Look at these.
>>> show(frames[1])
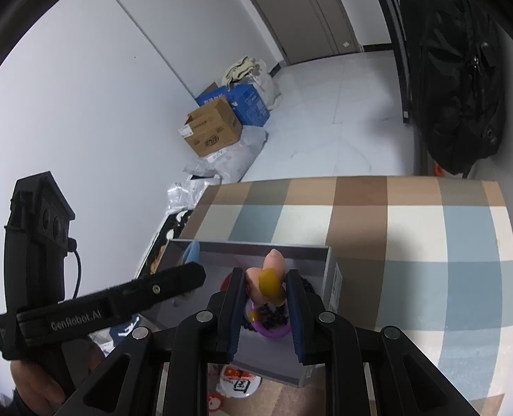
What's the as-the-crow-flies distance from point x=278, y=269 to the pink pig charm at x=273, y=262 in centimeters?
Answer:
0.5 cm
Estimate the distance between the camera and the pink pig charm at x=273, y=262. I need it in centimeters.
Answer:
11.9 cm
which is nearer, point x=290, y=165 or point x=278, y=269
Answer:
point x=278, y=269
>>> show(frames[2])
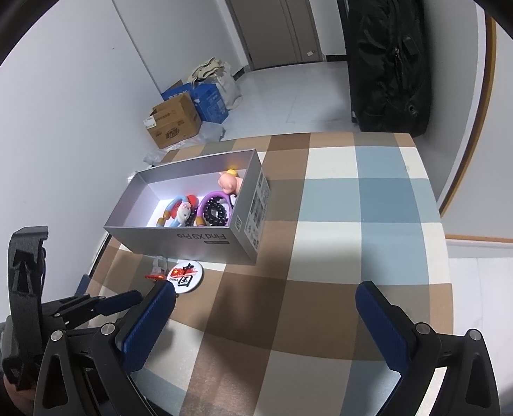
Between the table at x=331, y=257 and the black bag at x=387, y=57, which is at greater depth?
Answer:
the black bag
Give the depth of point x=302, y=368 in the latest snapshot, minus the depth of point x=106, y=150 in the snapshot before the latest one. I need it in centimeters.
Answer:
-66.9 cm
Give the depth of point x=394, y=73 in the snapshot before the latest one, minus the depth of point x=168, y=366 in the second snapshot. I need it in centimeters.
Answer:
94.3 cm
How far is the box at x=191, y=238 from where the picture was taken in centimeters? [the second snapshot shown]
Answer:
17.7 cm
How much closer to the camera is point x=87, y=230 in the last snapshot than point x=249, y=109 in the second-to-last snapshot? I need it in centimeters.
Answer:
38.5 cm
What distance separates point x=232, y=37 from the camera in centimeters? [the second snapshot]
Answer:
184.1 cm
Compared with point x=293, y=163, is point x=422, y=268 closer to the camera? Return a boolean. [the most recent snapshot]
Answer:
true
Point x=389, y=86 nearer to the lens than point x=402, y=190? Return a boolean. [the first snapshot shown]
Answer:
false
